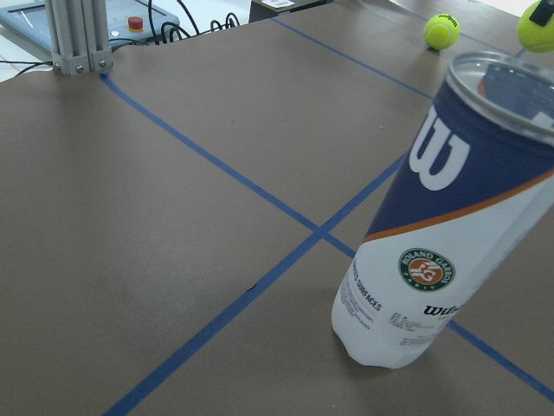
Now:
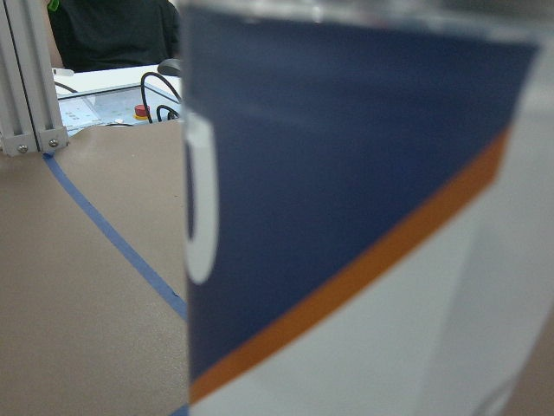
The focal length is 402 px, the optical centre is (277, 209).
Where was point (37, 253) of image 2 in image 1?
[145, 159]
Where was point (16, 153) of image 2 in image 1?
[75, 73]
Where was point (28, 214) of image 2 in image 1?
[117, 128]
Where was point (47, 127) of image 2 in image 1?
[97, 49]
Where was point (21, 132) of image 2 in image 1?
[78, 53]
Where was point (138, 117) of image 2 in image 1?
[131, 30]
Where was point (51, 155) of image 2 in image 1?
[106, 75]
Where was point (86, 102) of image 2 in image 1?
hidden
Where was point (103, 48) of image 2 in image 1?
out of view
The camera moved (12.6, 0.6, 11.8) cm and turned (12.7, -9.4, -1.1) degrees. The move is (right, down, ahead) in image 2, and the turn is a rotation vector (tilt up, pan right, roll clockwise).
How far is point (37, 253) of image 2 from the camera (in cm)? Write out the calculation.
Same point in image 1: (145, 159)
Lens distortion: small
With the camera's turn undone = (145, 159) rotated by (-12.7, 9.4, 1.1) degrees = (216, 247)
Shift in x = 216 - 37 = 179 px
Pixels from centre = 216 - 277 = -61 px
Depth = (focal length × move right - pixels from centre × move ahead) / shift = (402 × 12.6 - (-61) × 11.8) / 179 = (5065.2 - (-719.8)) / 179 = 5785 / 179 = 32.3 cm
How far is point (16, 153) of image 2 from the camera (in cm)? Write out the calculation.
Same point in image 1: (75, 73)
Lens distortion: small
With the camera's turn undone = (75, 73) rotated by (-12.7, 9.4, 1.1) degrees = (161, 169)
Shift in x = 161 - 16 = 145 px
Pixels from centre = 161 - 277 = -116 px
Depth = (focal length × move right - pixels from centre × move ahead) / shift = (402 × 12.6 - (-116) × 11.8) / 145 = (5065.2 - (-1368.8)) / 145 = 6434 / 145 = 44.4 cm
